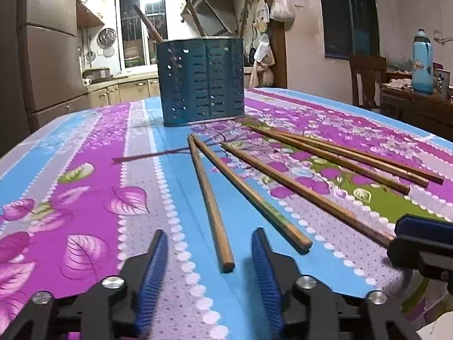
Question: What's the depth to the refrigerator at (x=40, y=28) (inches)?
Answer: 27.7

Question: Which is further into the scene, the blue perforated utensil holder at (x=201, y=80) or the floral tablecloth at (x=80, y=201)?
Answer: blue perforated utensil holder

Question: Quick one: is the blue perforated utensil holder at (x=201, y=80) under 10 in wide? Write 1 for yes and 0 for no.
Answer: 1

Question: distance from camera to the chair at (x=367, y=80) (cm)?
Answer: 168.1

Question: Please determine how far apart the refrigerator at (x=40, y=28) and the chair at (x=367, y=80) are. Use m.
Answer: 2.235

